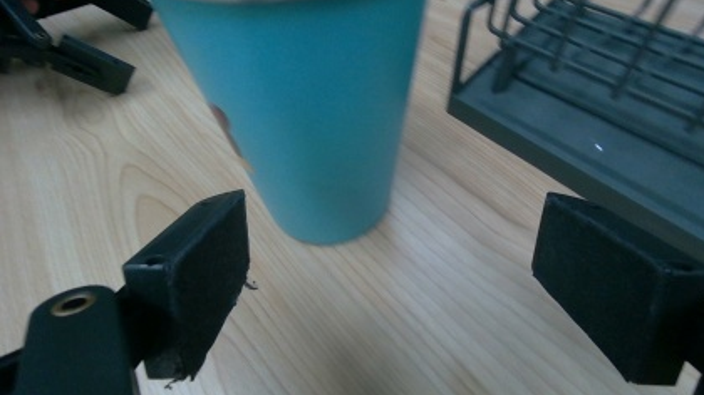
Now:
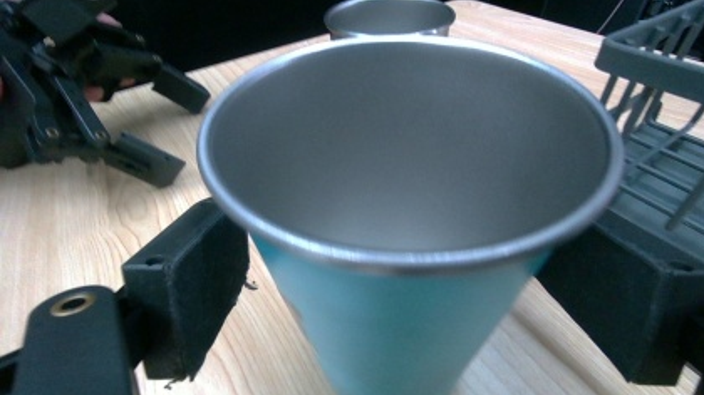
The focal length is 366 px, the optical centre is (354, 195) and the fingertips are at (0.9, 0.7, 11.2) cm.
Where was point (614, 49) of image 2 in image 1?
out of view
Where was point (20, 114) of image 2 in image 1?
out of view
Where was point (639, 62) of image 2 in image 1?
out of view
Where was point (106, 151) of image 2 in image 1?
[50, 53]
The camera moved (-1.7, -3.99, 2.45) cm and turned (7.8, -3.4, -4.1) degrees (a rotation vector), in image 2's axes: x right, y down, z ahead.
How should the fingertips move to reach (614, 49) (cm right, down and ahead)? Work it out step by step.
Match in image 1: out of view, so can't triangulate
Depth by eye ≈ 11.9 cm
Right of the camera = (x - centre x) · depth / focal length = (614 - 354) · 11.9 / 366 = 8.5 cm
Down from the camera = (y - centre y) · depth / focal length = (49 - 195) · 11.9 / 366 = -4.7 cm
From the fingertips = (right, down, depth) - fingertips = (8.5, -4.7, 11.9) - (0.9, 0.7, 11.2) = (7.6, -5.4, 0.7) cm
Would closing now pinch that exact spot? no
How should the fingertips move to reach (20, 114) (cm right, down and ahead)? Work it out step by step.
Match in image 1: out of view, so can't triangulate
Depth by eye ≈ 19.1 cm
Right of the camera ≈ -17.6 cm
Down from the camera ≈ -4.3 cm
From the fingertips = (right, down, depth) - fingertips = (-17.6, -4.3, 19.1) - (0.9, 0.7, 11.2) = (-18.5, -5.0, 7.9) cm
Would closing now pinch that exact spot? no
